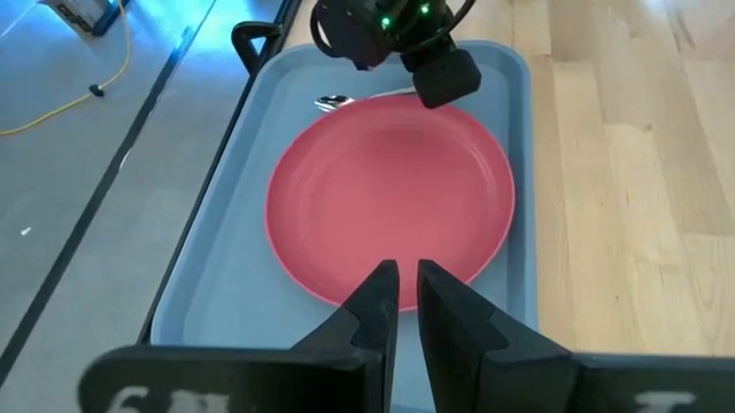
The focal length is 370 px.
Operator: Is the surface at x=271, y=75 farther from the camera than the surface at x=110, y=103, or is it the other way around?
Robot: The surface at x=110, y=103.
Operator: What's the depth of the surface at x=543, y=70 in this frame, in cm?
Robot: 46.7 centimetres.
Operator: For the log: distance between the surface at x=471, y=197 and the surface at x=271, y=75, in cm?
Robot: 35.6 centimetres.
